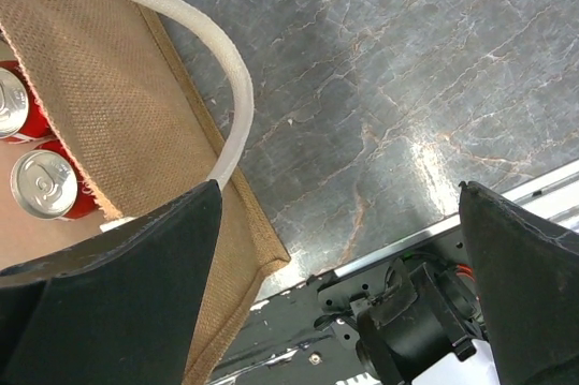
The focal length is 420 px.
The scene depth at the coarse-woven canvas bag near 113,88 is 0.229m.
Measured along the approach axis, the fingertips are short of the can near 48,188 by 0.093m.
In this image, the can near 48,188 sits on the gripper's left.
